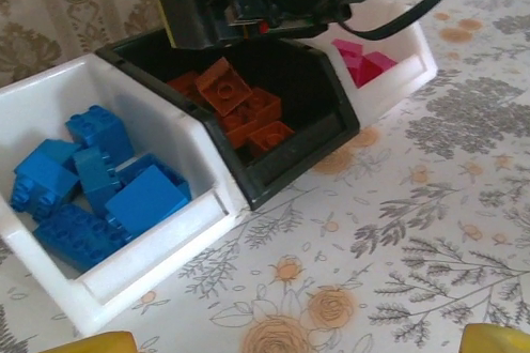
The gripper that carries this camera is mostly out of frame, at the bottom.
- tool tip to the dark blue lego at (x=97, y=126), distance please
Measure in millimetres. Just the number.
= 288
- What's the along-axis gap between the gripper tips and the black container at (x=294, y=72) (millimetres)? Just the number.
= 282
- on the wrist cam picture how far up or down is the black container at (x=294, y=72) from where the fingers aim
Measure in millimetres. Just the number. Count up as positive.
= 14
